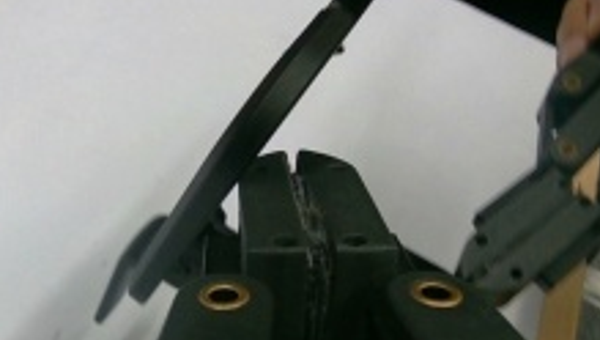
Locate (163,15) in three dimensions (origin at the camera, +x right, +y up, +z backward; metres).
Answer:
(-0.086, 0.096, -0.373)

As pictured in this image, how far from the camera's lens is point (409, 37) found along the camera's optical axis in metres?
0.451

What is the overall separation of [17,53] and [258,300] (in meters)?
0.283

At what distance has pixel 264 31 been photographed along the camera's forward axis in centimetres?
39.7

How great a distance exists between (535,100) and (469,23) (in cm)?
9.1

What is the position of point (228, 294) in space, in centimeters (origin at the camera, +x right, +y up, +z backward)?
(-1.0, -1.7, -7.8)

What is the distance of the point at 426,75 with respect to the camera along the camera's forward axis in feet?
1.385

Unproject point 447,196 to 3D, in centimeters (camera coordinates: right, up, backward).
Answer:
(8.2, -1.5, -34.1)

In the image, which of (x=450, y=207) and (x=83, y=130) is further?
(x=450, y=207)

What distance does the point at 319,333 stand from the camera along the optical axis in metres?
0.088

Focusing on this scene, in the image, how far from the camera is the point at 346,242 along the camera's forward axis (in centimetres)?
8.8

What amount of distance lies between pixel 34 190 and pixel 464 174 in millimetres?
239

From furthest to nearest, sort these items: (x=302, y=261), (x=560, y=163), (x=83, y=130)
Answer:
(x=83, y=130) → (x=560, y=163) → (x=302, y=261)

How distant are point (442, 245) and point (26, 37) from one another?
0.816 feet

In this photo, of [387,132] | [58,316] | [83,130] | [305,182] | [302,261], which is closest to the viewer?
[302,261]

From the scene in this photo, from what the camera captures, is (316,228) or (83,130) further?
(83,130)

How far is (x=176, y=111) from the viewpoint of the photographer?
316 mm

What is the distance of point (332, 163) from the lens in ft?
0.401

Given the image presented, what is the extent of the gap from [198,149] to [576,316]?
214mm

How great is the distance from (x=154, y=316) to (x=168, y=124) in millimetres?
112

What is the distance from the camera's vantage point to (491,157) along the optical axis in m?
0.379

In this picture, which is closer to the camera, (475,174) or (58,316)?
(58,316)

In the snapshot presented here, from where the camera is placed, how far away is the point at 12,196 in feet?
0.805
